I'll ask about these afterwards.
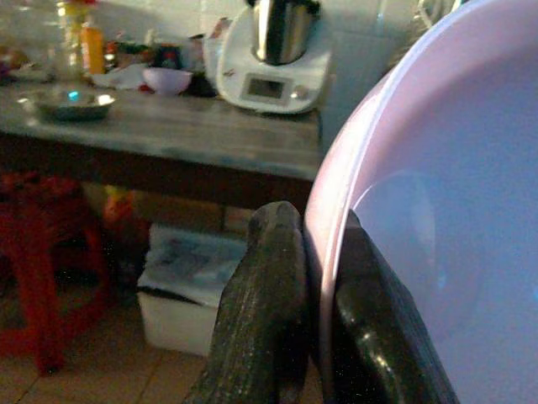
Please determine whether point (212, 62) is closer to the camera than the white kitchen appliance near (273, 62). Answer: No.
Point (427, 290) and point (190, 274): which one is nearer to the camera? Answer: Point (427, 290).
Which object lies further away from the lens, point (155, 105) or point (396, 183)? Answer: Point (155, 105).
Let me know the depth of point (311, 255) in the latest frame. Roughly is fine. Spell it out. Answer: Seven centimetres.
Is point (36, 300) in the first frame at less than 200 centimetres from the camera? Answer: Yes.
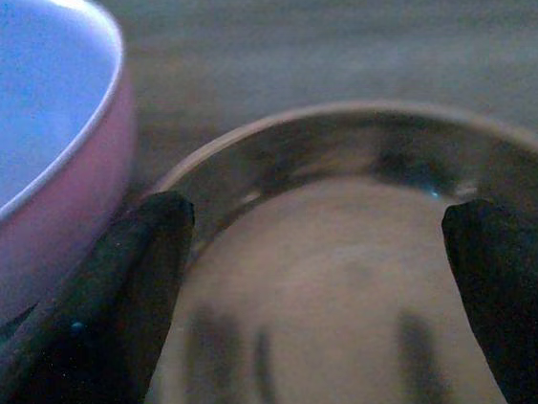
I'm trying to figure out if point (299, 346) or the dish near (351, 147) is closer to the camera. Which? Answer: Point (299, 346).
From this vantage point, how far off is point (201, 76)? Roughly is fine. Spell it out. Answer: Twenty-two centimetres.
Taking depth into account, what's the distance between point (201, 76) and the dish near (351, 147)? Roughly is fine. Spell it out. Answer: Eleven centimetres.
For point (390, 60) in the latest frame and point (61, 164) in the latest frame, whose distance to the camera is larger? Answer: Point (390, 60) in the latest frame.
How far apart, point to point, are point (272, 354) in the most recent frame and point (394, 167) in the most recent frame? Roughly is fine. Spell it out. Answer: Eight centimetres.
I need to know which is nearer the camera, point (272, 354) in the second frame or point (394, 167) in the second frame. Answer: Point (272, 354) in the second frame.
